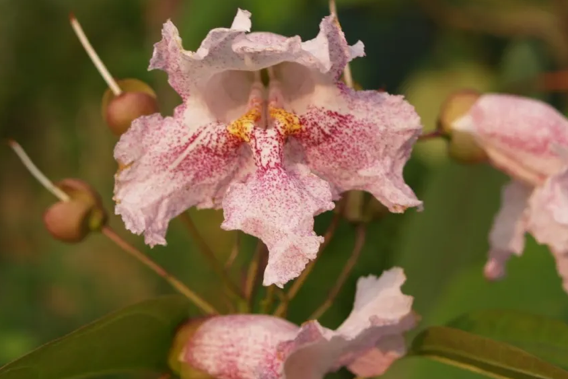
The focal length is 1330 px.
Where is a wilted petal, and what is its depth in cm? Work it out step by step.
Location: (278, 208)
Edges: (263, 128), (291, 279)
Span in pixels = √((291 - 263)² + (279 - 128)²) = 154 px
True span ≈ 1.9 cm
Depth = focal length × true span / span in pixels = 1330 × 1.9 / 154 = 16.4 cm
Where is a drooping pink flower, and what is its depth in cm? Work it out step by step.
Location: (264, 139)
Edges: (116, 155), (419, 126)
Span in pixels = √((419 - 116)² + (155 - 126)²) = 304 px
True span ≈ 3.9 cm
Depth = focal length × true span / span in pixels = 1330 × 3.9 / 304 = 17.1 cm
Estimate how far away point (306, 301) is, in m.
0.23
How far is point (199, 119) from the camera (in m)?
0.17
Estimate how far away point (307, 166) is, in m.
0.17
